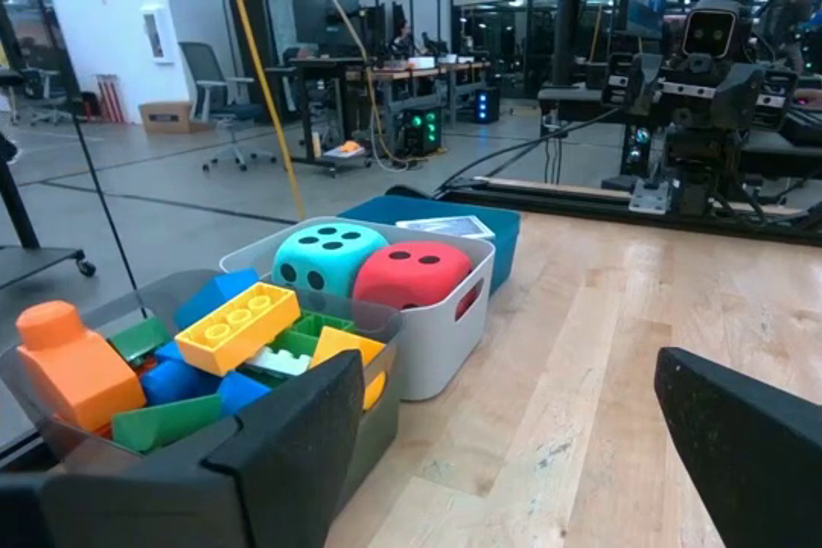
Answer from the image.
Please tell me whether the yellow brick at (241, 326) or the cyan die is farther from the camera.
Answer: I think the cyan die.
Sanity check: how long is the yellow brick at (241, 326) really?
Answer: Best guess, 7.1 cm.
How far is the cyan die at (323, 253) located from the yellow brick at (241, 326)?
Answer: That's roughly 12.5 cm.
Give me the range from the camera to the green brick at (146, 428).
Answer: 23.3 cm, roughly.
